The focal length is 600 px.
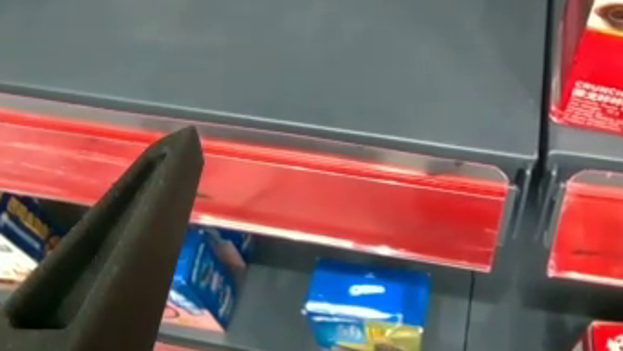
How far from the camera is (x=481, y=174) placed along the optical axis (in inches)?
8.12

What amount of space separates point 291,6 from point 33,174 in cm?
13.0

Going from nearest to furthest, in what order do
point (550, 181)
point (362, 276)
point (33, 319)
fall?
point (33, 319)
point (550, 181)
point (362, 276)

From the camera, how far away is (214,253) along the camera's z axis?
1.899ft

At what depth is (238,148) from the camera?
0.230 metres

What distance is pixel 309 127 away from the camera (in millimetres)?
224

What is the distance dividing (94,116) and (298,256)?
41.4 centimetres

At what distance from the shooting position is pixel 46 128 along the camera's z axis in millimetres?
251

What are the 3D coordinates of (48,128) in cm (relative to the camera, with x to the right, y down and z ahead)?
(-10.2, -1.8, 25.0)

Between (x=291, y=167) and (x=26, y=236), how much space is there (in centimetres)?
44.5

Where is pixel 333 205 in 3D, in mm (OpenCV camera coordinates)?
(9, 12, 229)

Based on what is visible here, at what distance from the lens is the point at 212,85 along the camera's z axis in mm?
241

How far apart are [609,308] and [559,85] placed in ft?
1.447

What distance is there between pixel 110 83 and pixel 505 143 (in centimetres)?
15.6

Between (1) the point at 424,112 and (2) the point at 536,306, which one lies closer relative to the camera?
(1) the point at 424,112

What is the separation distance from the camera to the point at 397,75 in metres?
0.230

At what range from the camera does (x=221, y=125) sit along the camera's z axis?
23.3cm

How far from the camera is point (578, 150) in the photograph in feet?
0.652

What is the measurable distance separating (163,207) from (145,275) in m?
0.013

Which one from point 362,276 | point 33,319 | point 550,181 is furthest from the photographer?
point 362,276

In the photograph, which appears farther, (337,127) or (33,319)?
(337,127)

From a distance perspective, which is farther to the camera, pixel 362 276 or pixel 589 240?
pixel 362 276

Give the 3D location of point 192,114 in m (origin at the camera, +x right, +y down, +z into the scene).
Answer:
(-0.045, -0.023, 0.236)
